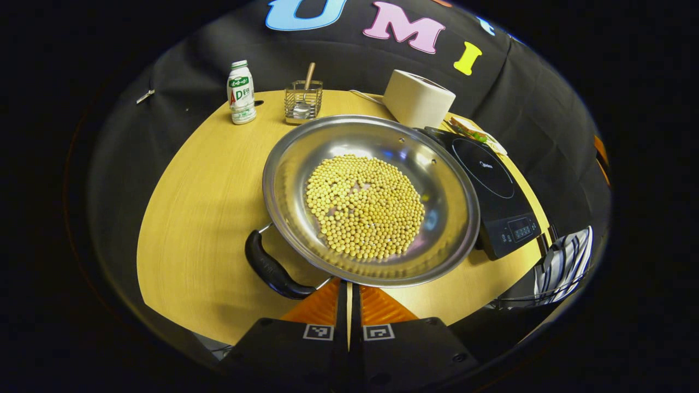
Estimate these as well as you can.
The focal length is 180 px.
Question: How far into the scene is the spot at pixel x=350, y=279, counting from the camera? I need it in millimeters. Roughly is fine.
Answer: It's about 111 mm away.

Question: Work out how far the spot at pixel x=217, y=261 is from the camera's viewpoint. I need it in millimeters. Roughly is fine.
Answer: 162 mm from the camera.

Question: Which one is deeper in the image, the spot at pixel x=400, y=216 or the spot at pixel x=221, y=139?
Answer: Looks like the spot at pixel x=221, y=139.

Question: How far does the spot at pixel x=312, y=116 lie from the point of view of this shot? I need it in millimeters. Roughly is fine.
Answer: Approximately 346 mm.

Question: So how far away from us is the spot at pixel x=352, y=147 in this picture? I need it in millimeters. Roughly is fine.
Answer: 256 mm from the camera.

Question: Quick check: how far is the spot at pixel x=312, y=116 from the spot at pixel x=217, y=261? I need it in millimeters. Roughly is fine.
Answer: Roughly 364 mm.

